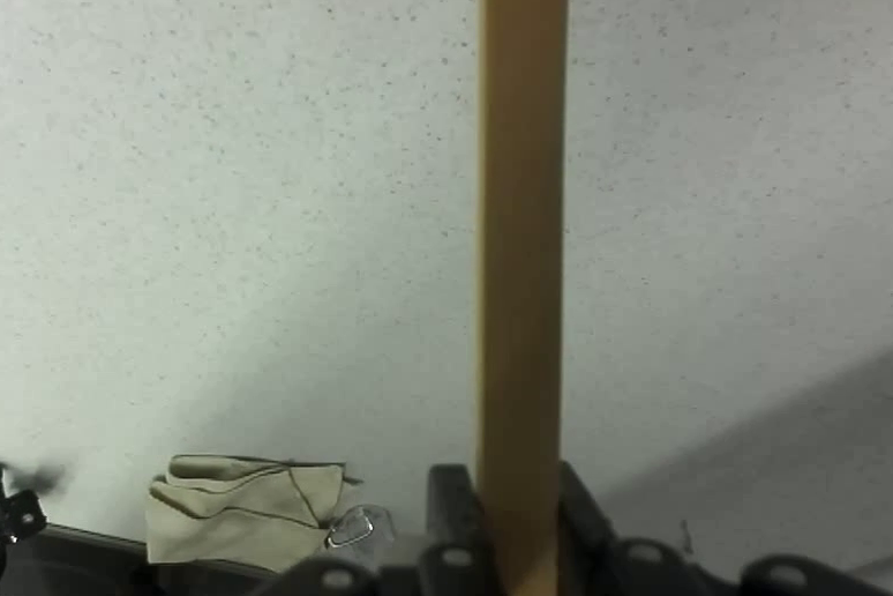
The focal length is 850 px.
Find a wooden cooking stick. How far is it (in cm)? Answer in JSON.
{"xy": [539, 75], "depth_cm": 12.4}
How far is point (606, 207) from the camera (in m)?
0.405
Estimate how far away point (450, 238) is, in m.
0.424
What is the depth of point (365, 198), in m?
0.399
